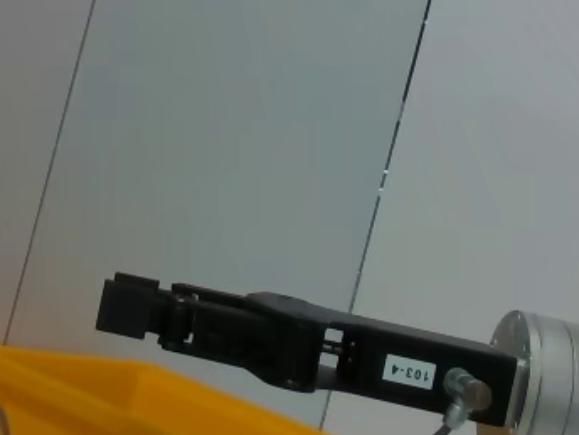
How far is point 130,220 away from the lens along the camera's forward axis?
628 millimetres

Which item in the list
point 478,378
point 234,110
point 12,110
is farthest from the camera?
point 234,110

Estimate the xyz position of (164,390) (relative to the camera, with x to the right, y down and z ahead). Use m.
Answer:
(-0.075, 0.104, 0.616)

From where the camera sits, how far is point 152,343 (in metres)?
0.671

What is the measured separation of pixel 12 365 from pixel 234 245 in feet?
0.830

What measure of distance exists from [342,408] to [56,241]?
40.4cm

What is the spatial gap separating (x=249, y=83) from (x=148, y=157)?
0.369ft

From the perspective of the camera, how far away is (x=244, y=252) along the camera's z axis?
0.747m

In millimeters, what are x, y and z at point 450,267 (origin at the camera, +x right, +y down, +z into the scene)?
(133, 41, 879)

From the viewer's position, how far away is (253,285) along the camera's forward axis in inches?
30.16

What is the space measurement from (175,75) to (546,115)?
0.356 metres

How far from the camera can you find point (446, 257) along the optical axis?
0.882 m

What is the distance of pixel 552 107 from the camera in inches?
33.86

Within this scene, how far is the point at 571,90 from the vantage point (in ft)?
2.808

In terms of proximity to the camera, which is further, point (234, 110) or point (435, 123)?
point (435, 123)

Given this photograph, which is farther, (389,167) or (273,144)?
(389,167)

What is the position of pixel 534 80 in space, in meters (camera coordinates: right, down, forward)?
(0.198, -0.113, 0.869)

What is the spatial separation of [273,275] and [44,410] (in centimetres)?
32.2

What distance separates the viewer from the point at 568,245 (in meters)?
0.841

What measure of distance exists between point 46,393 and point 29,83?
16.5 cm

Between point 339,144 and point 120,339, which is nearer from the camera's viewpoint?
point 120,339

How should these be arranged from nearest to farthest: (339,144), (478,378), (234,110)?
(478,378) → (234,110) → (339,144)

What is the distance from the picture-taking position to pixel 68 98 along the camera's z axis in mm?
562
